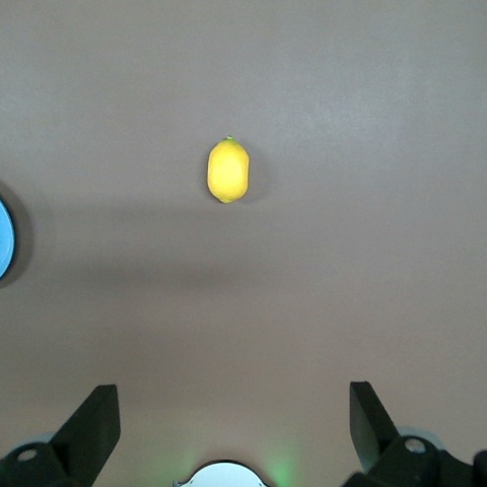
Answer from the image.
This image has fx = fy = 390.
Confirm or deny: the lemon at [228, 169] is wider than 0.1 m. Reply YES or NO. NO
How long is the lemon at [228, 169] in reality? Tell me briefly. It's 0.093 m long.
